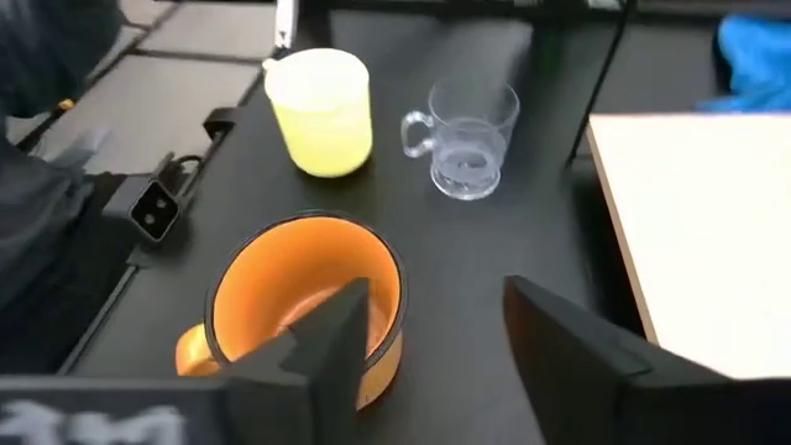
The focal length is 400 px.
Along the camera axes (x right, y forward, z up), how far is the handle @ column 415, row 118 from the camera in each direction? Give signed values in m. (0.014, 0.324, 0.085)
